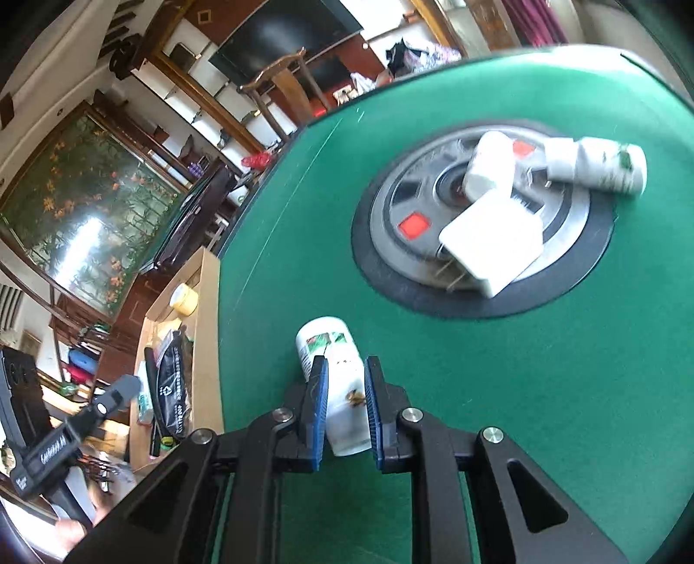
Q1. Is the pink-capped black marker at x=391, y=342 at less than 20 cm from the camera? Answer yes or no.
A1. pink-capped black marker not found

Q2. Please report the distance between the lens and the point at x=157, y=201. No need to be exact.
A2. 249 cm

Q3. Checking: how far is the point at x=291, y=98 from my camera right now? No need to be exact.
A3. 84 cm

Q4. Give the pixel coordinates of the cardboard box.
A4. x=208, y=347

